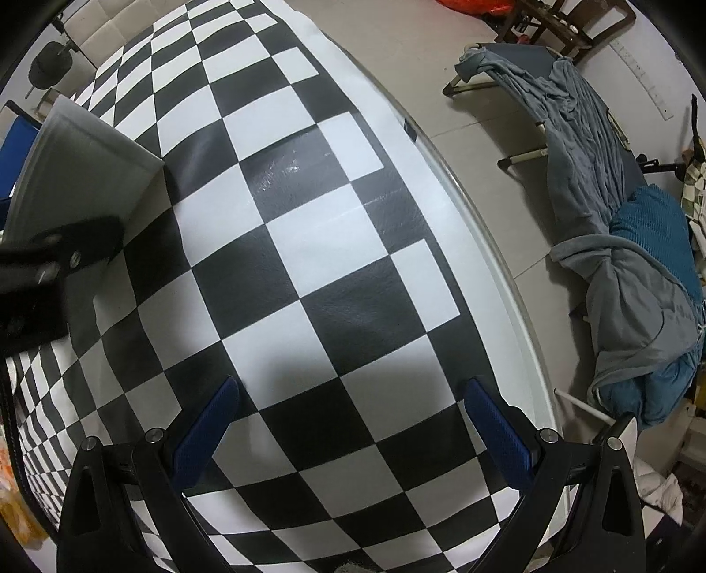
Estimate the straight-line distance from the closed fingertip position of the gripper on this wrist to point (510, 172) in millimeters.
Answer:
1105

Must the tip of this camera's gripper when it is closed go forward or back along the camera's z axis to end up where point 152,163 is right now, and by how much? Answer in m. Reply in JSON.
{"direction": "back", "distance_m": 0.019}

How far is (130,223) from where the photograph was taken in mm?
120

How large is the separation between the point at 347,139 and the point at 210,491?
216 millimetres

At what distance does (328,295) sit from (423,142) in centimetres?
9.2

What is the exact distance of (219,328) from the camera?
12.0 centimetres

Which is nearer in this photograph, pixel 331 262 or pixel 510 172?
pixel 331 262

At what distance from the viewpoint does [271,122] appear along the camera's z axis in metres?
0.119

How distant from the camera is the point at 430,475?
0.120 metres

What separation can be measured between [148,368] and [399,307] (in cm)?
14.1

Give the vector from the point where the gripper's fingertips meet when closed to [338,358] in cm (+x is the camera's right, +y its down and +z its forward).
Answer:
(-0.7, -1.0, -0.9)

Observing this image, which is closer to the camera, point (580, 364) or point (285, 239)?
point (285, 239)

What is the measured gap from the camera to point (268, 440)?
4.74 inches

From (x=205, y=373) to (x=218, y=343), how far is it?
18 millimetres

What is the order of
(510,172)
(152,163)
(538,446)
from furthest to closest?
(510,172) > (152,163) > (538,446)

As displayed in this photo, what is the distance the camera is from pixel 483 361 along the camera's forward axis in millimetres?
119

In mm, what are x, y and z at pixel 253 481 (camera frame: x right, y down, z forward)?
(-55, 102, 121)

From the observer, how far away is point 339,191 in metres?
0.119

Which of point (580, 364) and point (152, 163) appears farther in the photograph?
point (580, 364)

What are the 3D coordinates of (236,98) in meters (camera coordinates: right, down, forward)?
(-0.068, -0.119, 0.119)

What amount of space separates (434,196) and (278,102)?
3.95 inches

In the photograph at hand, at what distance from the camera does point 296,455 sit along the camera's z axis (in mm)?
120

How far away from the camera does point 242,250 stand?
11.9 centimetres

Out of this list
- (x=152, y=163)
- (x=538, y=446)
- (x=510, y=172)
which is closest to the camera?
(x=538, y=446)

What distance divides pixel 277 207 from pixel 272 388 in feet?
0.280

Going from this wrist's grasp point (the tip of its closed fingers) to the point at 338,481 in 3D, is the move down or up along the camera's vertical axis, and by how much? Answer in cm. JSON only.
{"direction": "down", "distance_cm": 5.9}

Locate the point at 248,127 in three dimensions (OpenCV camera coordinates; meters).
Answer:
(-0.056, -0.093, 0.119)
